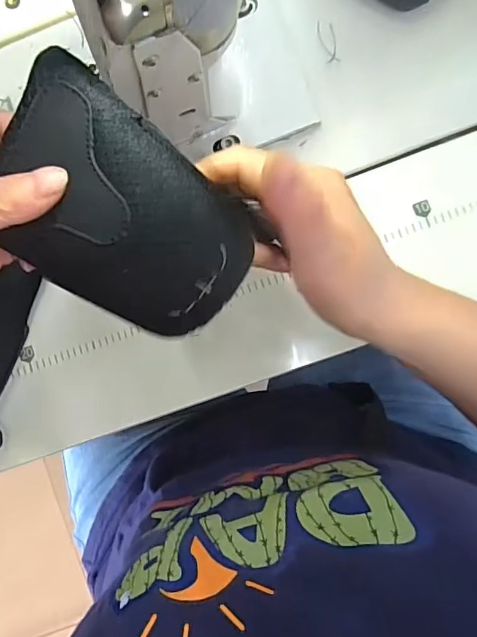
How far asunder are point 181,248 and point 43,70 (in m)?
0.095

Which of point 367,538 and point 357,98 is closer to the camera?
point 367,538

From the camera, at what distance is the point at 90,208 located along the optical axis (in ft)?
0.685

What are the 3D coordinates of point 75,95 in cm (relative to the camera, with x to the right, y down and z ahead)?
(-6.9, -9.4, 19.7)

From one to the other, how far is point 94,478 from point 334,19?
1.434 ft

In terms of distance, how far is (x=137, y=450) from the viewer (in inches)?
17.87

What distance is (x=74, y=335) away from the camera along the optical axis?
0.347 m

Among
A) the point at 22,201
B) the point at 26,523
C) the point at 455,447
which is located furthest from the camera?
the point at 26,523

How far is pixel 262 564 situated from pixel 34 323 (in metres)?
0.230

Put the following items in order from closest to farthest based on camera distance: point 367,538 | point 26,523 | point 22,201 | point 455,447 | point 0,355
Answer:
1. point 22,201
2. point 367,538
3. point 0,355
4. point 455,447
5. point 26,523

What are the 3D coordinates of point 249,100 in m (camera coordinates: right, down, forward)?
(0.006, -0.150, 0.339)

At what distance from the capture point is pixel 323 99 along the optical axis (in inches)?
13.73

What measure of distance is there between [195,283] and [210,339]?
0.417 ft

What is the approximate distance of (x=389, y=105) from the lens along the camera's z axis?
0.351 m

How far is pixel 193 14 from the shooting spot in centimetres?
19.1

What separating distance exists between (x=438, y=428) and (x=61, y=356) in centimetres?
32.1

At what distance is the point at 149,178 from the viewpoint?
0.696ft

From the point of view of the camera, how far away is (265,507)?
0.244 m

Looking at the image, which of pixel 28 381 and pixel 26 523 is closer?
pixel 28 381

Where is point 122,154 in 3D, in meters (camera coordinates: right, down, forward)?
(-0.051, -0.071, 0.206)

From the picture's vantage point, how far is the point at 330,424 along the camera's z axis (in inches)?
15.96

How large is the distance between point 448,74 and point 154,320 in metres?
0.275
